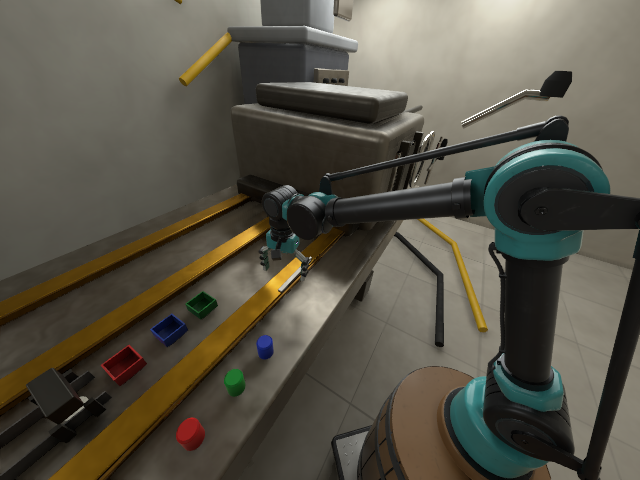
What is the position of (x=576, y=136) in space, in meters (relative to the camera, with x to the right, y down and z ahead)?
(2.320, -0.936, 2.132)

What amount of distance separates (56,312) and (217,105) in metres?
2.230

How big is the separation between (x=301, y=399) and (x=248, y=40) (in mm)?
2721

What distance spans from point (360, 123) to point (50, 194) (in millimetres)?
2012

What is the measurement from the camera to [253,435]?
1.631 ft

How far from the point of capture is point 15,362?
56.3cm

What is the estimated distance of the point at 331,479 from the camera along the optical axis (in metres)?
1.039

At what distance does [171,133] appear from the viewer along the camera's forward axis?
2029mm

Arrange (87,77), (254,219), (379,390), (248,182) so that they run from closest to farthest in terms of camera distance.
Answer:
(254,219), (248,182), (379,390), (87,77)

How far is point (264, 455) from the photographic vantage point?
1.090 meters

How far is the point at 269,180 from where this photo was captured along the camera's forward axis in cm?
127.3

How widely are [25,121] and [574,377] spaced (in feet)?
11.843

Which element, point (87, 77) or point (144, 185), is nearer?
point (87, 77)

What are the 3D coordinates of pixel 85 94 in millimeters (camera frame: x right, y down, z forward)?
(-1506, -935, 1514)

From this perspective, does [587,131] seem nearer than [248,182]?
No

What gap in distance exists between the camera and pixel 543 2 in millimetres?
1879

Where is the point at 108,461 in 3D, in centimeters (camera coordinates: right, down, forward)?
(-37.3, 39.1, 41.6)

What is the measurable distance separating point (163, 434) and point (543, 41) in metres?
3.349

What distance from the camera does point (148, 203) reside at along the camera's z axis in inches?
81.38

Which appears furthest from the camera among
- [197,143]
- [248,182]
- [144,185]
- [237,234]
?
[197,143]

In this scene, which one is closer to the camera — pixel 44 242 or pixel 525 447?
pixel 525 447

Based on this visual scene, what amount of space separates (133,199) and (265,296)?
1915 mm

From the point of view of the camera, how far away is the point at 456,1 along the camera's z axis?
6.947 ft
